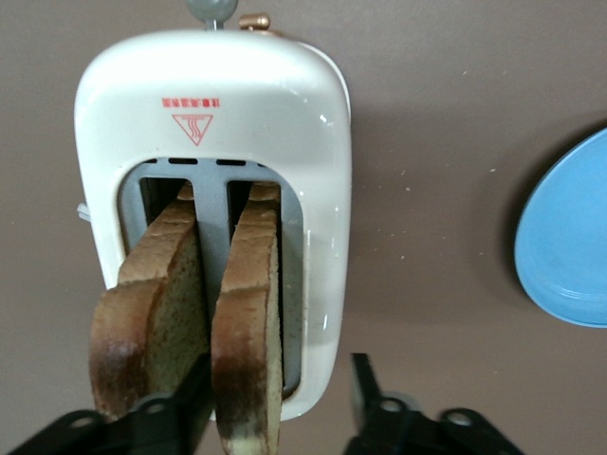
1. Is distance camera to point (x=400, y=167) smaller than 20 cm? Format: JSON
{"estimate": false}
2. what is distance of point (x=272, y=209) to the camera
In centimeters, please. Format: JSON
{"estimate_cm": 18.3}
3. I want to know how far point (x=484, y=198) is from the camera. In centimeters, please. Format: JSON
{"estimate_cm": 32.6}
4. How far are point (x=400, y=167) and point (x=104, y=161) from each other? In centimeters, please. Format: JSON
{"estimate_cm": 23.3}
